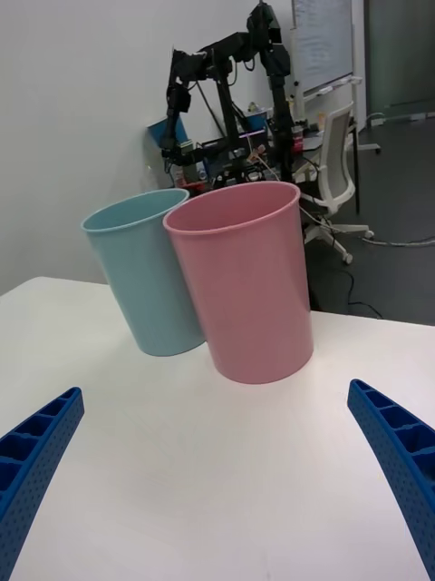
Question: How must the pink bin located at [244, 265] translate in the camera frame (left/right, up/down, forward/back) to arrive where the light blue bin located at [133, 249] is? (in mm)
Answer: Left by 137 mm, up by 29 mm, forward by 93 mm

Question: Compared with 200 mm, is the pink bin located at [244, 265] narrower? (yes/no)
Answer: Yes

